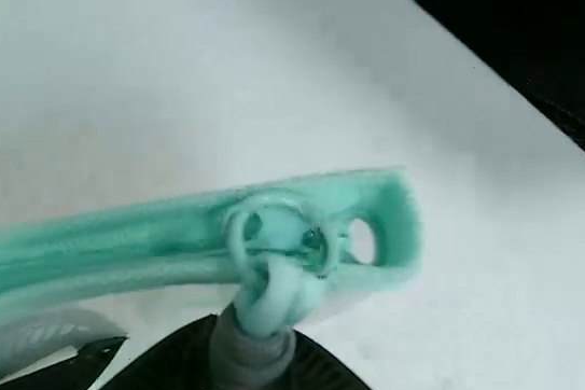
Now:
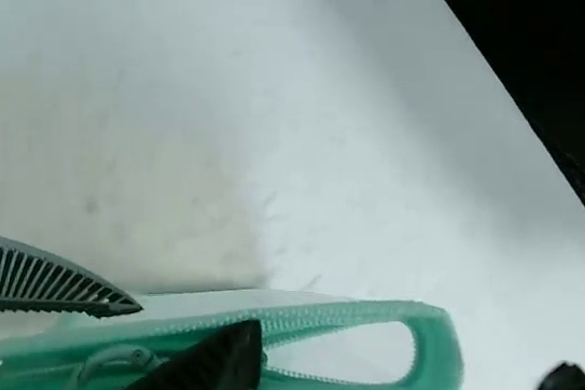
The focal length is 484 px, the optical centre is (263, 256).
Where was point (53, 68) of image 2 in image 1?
[5, 189]
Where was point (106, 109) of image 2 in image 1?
[58, 215]
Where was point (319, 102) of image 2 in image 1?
[251, 176]
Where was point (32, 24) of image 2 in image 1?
out of view
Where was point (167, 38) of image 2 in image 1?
[106, 147]
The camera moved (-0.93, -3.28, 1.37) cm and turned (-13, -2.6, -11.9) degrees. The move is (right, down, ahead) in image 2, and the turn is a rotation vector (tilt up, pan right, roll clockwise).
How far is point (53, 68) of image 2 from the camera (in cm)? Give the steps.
Same point in image 1: (5, 189)
Lens distortion: small
Corrected for the turn = (5, 189) rotated by (13, 2.6, 11.9) degrees = (47, 21)
Parallax in y = 21 - 68 = -47 px
Pixels from centre = 21 - 256 = -235 px
Depth = (focal length · move down - pixels from centre · move ahead) / parallax = (484 · (-3.28) - (-235) · 1.37) / (-47) = (-1587.52 - (-321.95)) / (-47) = -1265.57 / (-47) = 26.9 cm
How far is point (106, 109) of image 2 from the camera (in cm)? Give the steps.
Same point in image 1: (58, 215)
Lens distortion: small
Corrected for the turn = (58, 215) rotated by (13, 2.6, 11.9) degrees = (98, 61)
Parallax in y = 61 - 109 = -48 px
Pixels from centre = 61 - 256 = -195 px
Depth = (focal length · move down - pixels from centre · move ahead) / parallax = (484 · (-3.28) - (-195) · 1.37) / (-48) = (-1587.52 - (-267.15)) / (-48) = -1320.37 / (-48) = 27.5 cm
